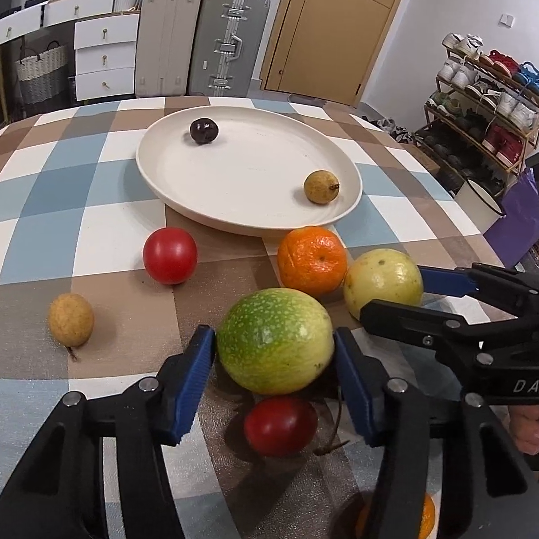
In a coordinate system for this image where y increases upward, would the dark red fruit at [280, 426] get a lower y value than the green-yellow fruit at [275, 340]?
[a] yes
[b] no
a
In the OpenGL convention, where the camera looks down the negative z axis, which object has a z value nearer to zero, the brown longan or the green-yellow fruit at [275, 340]?
[a] the green-yellow fruit
[b] the brown longan
a
If the brown longan were slid straight toward the dark plum, would it move left or right across the image?
[a] right
[b] left
b
Suppose I flip the picture like a mirror. Where does the brown longan land relative to the dark plum: left or right?
[a] left
[b] right
a
Which side should I shove the cream plate at [173, 182] from, left or right, so it slides out of the frame across the more distant side edge?
[a] right
[b] left
b
